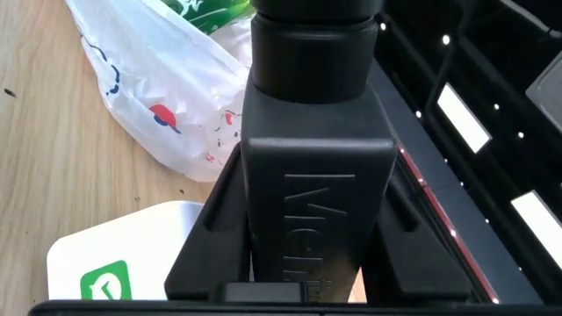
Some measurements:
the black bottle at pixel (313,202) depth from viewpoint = 3 inches
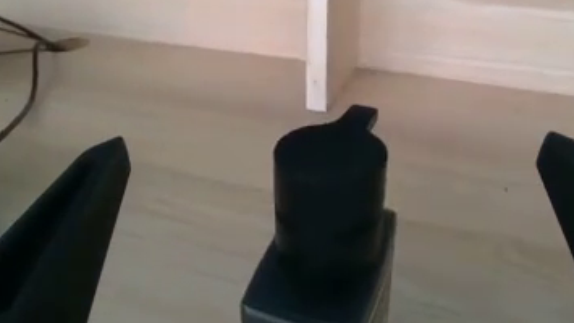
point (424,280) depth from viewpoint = 12 inches
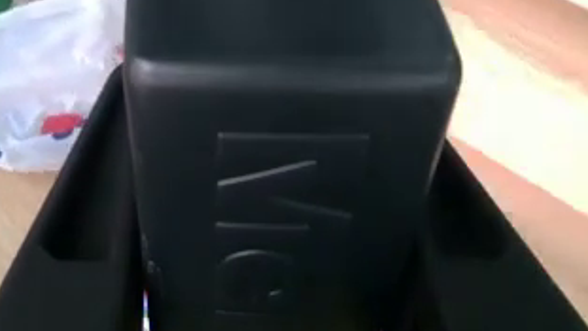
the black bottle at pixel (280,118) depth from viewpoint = 3 inches
